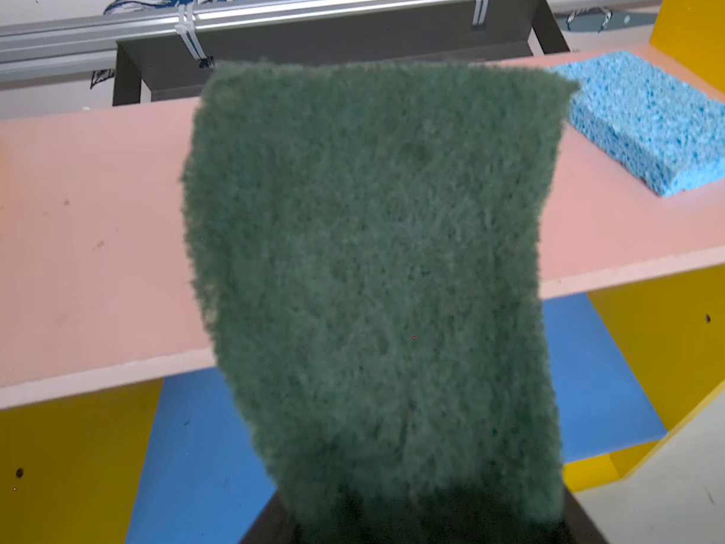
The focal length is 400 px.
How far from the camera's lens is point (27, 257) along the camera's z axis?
0.20m

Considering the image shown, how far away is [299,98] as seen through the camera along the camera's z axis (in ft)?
0.23

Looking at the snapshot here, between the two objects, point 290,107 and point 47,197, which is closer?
point 290,107

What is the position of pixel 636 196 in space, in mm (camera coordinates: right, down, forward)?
(136, -35, 179)

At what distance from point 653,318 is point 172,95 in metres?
0.51

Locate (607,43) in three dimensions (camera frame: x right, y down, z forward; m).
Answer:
(0.320, -0.279, 0.462)

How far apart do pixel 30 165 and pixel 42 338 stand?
13.5 centimetres

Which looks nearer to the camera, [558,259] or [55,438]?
[558,259]

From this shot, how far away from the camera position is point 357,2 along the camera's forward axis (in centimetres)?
36.5

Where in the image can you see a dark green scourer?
[375,266]

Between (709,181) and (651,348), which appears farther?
(651,348)

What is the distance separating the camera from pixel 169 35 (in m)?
0.37

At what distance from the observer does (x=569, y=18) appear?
0.44 meters

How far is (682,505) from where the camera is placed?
0.43m

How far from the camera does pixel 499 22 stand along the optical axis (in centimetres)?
38.4

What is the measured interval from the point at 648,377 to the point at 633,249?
0.28 meters

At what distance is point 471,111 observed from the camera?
65 mm

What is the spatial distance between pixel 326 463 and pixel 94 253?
17.4cm
